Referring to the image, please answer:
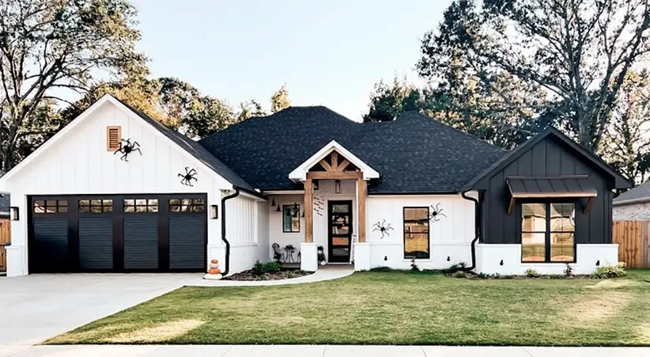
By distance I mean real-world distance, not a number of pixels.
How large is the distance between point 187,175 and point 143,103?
16.8m

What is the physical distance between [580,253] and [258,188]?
31.7 feet

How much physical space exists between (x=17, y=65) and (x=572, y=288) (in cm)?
2887

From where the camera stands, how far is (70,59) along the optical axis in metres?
26.5

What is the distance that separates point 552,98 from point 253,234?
2160 centimetres

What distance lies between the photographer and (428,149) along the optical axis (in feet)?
55.0

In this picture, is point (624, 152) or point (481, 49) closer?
point (481, 49)

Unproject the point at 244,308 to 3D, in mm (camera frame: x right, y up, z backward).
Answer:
(-1340, -2164, -7980)

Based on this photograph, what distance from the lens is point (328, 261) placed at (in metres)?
16.5

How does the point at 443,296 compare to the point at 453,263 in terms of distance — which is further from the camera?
the point at 453,263

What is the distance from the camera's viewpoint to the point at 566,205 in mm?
13117

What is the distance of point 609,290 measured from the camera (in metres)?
9.96

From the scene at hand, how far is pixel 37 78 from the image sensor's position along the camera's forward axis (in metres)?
26.8

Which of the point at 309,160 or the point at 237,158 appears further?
the point at 237,158

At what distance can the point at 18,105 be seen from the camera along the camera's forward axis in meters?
26.1

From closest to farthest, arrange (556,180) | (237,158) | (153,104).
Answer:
(556,180) < (237,158) < (153,104)

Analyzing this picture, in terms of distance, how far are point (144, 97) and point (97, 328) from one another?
23.9m

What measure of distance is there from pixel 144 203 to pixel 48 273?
3485 millimetres

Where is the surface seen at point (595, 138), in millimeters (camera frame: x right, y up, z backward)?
(14391, 2143, -25406)

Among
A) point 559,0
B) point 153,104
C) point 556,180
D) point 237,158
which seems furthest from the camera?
point 153,104

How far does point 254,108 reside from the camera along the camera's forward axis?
1410 inches

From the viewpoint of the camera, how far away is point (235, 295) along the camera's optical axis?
9484 mm

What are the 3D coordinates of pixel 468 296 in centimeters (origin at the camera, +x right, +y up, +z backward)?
(277, -227, -922)
